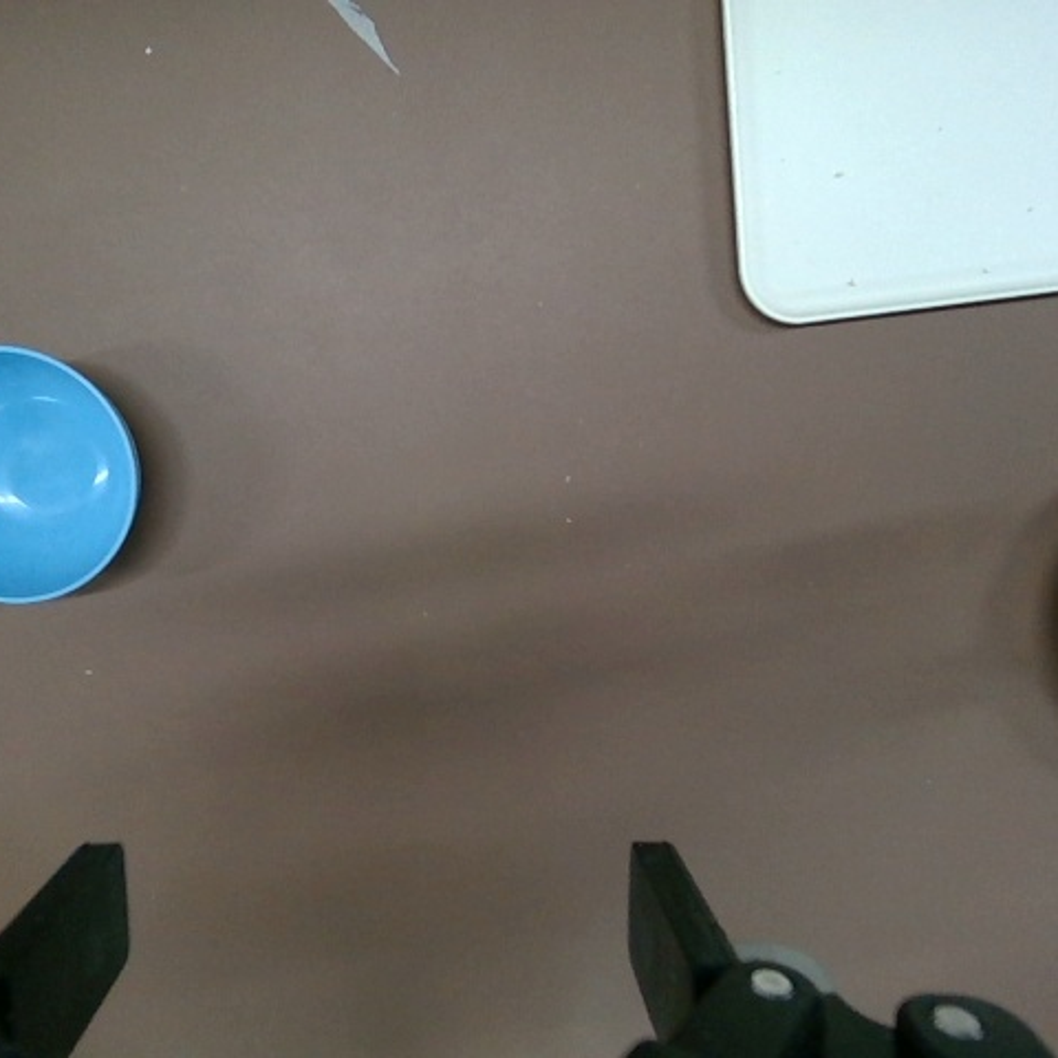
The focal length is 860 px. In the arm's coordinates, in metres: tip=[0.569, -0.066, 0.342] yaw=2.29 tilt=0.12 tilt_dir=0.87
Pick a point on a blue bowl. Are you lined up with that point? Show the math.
Blue bowl: at (3, 457)
Going straight down, the gripper lands at: (406, 525)
Error right in the image: about -0.226 m
Error up in the image: about 0.047 m
Image right, in the arm's axes = (cos(yaw), sin(yaw)) = (cos(2.29), sin(2.29)) = (-0.659, 0.752)
Image up, in the arm's axes = (-sin(yaw), cos(yaw)) = (-0.752, -0.659)
Move = error right * image right + error up * image up = -0.226 * (-0.659, 0.752) + 0.047 * (-0.752, -0.659) = (0.114, -0.201) m
Goal = tip + move = (0.569, -0.066) + (0.114, -0.201) = (0.683, -0.267) m
Distance to move = sqrt(0.114^2 + (-0.201)^2) = 0.231 m
Lined up (within 0.02 m)? 0.231 >= 0.02, so no
